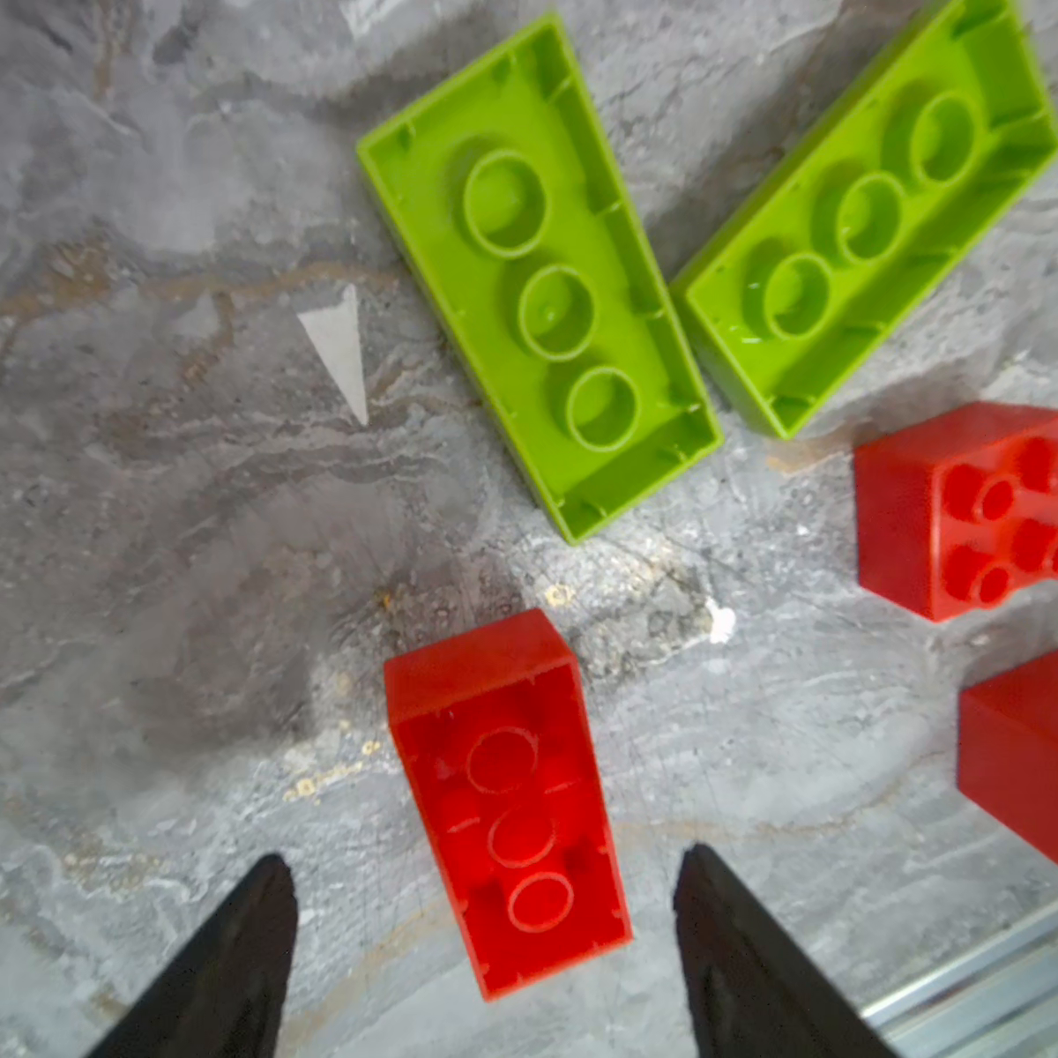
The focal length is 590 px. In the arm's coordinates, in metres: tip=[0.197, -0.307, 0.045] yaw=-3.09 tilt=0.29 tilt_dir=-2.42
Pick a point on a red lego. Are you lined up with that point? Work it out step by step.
Red lego: at (480, 692)
Spot straight below the gripper: (472, 830)
Gap right in the picture ≈ 0.001 m
Gap up in the picture ≈ 0.025 m
Picture right, in the arm's axes = (cos(yaw), sin(yaw)) = (cos(-3.09), sin(-3.09)) = (-0.999, -0.052)
Picture up, in the arm's axes = (-sin(yaw), cos(yaw)) = (0.052, -0.999)
Move = gap right × picture right + gap up × picture up = 0.001 × (-0.999, -0.052) + 0.025 × (0.052, -0.999) = (0.000, -0.025) m
New position = tip + move = (0.197, -0.307) + (0.000, -0.025) = (0.197, -0.332) m
Length of the move = √(0.000² + (-0.025)²) = 0.025 m
Lined up (within 0.02 m)? 0.025 ≥ 0.02, so no
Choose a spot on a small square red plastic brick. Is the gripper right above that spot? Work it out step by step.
Small square red plastic brick: at (968, 487)
Spot straight below the gripper: (472, 830)
Gap right in the picture ≈ 0.090 m
Gap up in the picture ≈ 0.054 m
Picture right, in the arm's axes = (cos(yaw), sin(yaw)) = (cos(-3.09), sin(-3.09)) = (-0.999, -0.052)
Picture up, in the arm's axes = (-sin(yaw), cos(yaw)) = (0.052, -0.999)
Move = gap right × picture right + gap up × picture up = 0.090 × (-0.999, -0.052) + 0.054 × (0.052, -0.999) = (-0.087, -0.059) m
New position = tip + move = (0.197, -0.307) + (-0.087, -0.059) = (0.110, -0.366) m
Length of the move = √((-0.087)² + (-0.059)²) = 0.105 m
Lined up (within 0.02 m)? 0.105 ≥ 0.02, so no
